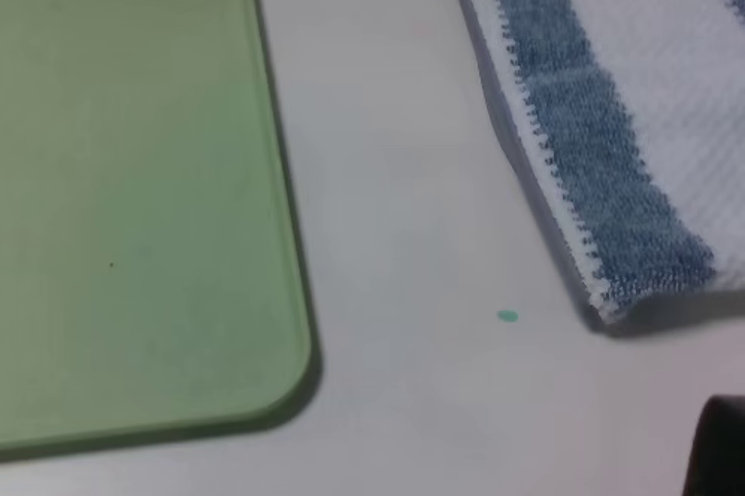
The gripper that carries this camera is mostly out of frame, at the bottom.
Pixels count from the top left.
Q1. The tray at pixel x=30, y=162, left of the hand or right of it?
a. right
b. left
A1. b

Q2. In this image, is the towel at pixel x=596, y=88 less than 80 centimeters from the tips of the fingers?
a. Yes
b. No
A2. a

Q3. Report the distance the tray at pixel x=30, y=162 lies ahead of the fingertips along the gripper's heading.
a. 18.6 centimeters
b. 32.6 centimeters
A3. b

